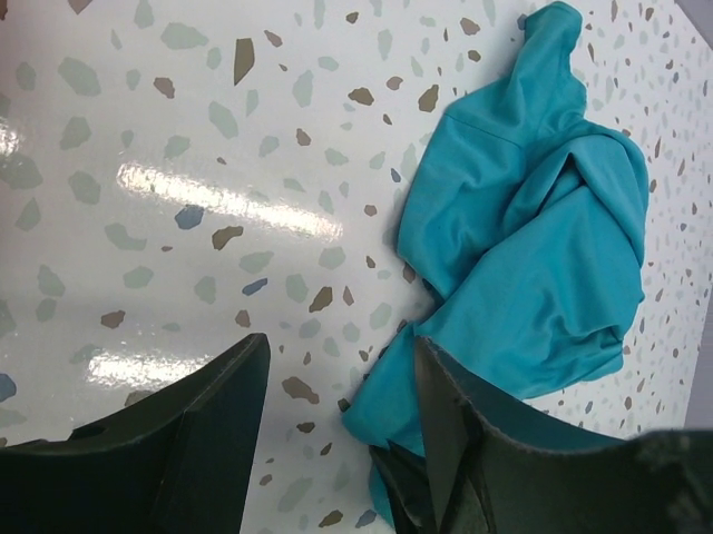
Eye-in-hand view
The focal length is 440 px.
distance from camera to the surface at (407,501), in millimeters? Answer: I'd estimate 237mm.
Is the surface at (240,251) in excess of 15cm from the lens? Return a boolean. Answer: True
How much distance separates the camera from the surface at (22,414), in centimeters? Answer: Approximately 19.8cm.
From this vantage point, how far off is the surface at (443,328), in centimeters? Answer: It's roughly 30.0cm from the lens.
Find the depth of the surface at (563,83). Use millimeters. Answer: Approximately 376mm.
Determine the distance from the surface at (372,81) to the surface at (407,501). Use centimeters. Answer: Around 25.5cm, point to point.
